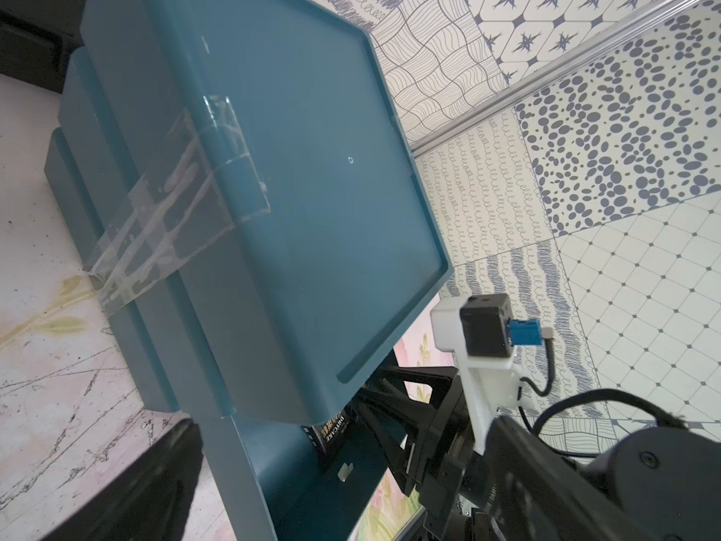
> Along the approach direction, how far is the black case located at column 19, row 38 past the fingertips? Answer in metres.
around 0.202 metres
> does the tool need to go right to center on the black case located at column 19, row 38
no
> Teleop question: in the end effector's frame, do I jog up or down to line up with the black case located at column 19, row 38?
up
